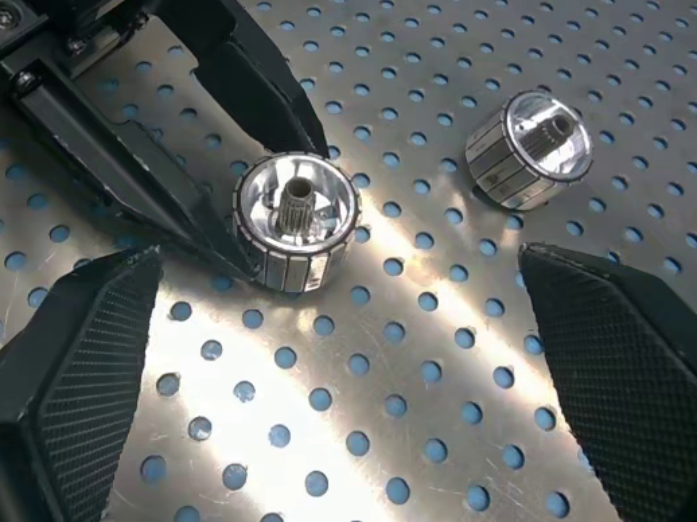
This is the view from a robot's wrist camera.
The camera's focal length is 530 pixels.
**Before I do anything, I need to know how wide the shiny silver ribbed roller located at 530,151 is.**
roughly 4 cm

